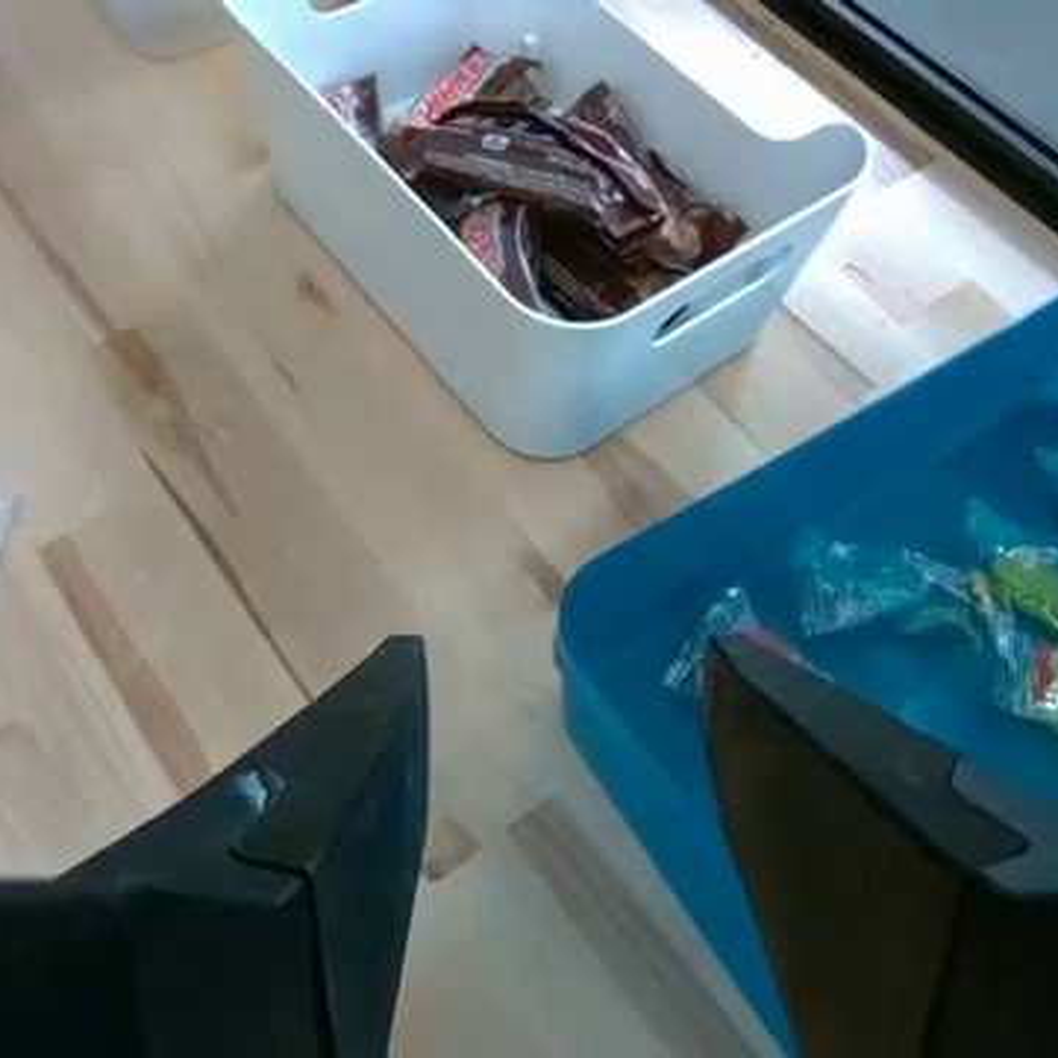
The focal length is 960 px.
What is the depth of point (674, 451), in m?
0.334
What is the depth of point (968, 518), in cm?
32.0
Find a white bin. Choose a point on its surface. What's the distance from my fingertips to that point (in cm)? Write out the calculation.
Where the fingertips would meet: pixel (595, 687), depth ~ 10.9 cm
White bin: pixel (553, 380), depth ~ 28.0 cm
Ahead = object depth - fingertip depth = 28.0 - 10.9 = 17.1 cm
Right of the fingertips ~ 0.5 cm
Down from the fingertips ~ -6.0 cm
Distance = sqrt(ahead**2 + right**2 + down**2) = sqrt(17.1**2 + 0.5**2 + (-6.0)**2) = 18.1 cm
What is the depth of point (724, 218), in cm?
34.7
